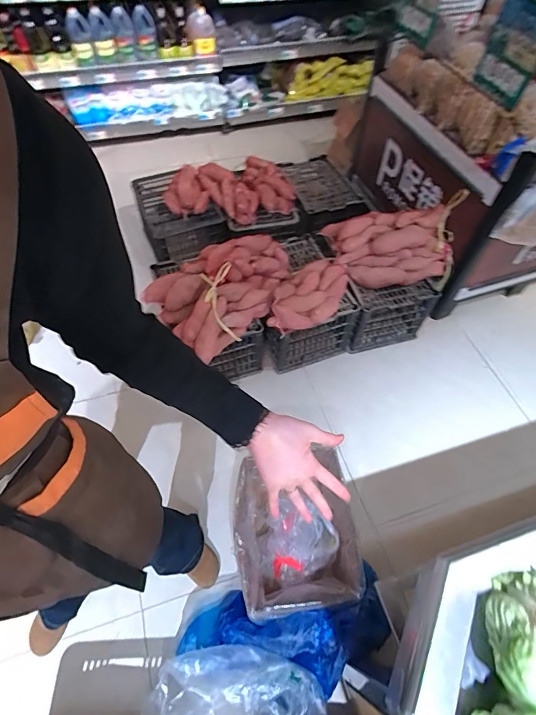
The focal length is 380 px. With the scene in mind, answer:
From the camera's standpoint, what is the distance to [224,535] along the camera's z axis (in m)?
1.36

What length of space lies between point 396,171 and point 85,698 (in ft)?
7.90

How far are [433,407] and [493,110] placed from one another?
1.19 m

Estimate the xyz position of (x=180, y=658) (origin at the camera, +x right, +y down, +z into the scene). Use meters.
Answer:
(-0.233, 0.801, 1.014)

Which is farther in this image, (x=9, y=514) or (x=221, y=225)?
(x=221, y=225)

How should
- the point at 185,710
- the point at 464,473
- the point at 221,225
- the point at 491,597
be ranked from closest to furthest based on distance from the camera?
1. the point at 491,597
2. the point at 185,710
3. the point at 464,473
4. the point at 221,225

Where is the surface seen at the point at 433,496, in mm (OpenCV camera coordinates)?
(647, 545, 1493)

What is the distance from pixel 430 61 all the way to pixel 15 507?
6.723 feet

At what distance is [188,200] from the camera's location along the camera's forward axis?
1821mm

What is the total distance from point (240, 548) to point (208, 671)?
0.31 metres

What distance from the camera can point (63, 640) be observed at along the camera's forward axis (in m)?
1.18

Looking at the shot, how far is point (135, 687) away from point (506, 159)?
206.5cm

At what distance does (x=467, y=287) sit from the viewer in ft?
5.86

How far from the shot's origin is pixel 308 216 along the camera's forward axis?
200.6 cm

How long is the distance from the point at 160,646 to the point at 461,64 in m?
2.31

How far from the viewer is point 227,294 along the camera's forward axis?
4.589ft

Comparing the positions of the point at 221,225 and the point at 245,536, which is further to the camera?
the point at 221,225

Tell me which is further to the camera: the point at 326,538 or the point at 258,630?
the point at 326,538

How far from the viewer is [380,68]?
2.08 m

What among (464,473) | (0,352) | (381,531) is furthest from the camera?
(464,473)

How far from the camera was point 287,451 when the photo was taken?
51.6 centimetres

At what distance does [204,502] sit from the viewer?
4.704 ft

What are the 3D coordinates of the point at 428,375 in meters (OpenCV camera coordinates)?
(0.772, 0.087, 1.838)
